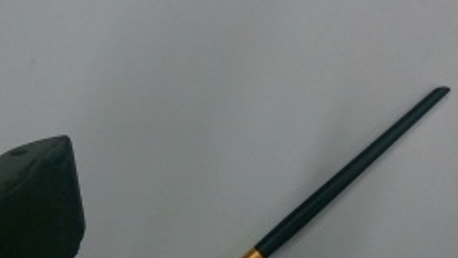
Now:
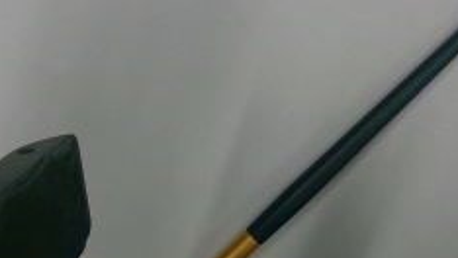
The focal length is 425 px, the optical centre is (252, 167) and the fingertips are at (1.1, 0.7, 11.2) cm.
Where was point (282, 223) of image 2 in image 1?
[283, 242]
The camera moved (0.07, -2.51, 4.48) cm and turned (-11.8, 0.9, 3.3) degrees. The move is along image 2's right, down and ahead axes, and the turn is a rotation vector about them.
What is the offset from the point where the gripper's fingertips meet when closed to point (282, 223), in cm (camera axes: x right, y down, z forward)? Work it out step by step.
Match in image 1: (283, 242)
Lens distortion: small
Without the rotation = (283, 242) rotated by (11.8, -0.9, -3.3) degrees = (278, 152)
Disparity in y = 152 - 223 = -71 px
Pixels from centre = 152 - 167 = -15 px
Depth = (focal length * move down - pixels from centre * move ahead) / disparity = (425 * (-2.51) - (-15) * 4.48) / (-71) = (-1066.75 - (-67.2)) / (-71) = -999.55 / (-71) = 14.1 cm
Right of the camera = (x - centre x) * depth / focal length = (282 - 252) * 14.1 / 425 = 1.0 cm
Down from the camera = (y - centre y) * depth / focal length = (223 - 167) * 14.1 / 425 = 1.9 cm
From the fingertips = (right, down, depth) - fingertips = (1.0, 1.9, 14.1) - (1.1, 0.7, 11.2) = (-0.1, 1.2, 2.9) cm
Between the fingers? no
